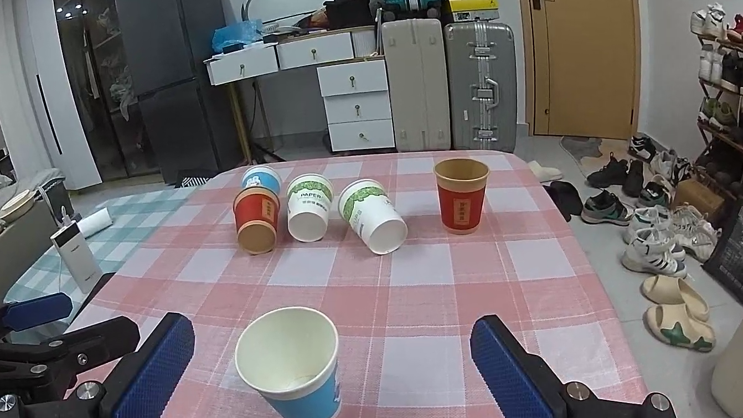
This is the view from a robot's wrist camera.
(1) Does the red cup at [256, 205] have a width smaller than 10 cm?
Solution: Yes
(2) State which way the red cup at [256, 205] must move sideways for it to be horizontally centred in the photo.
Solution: Right
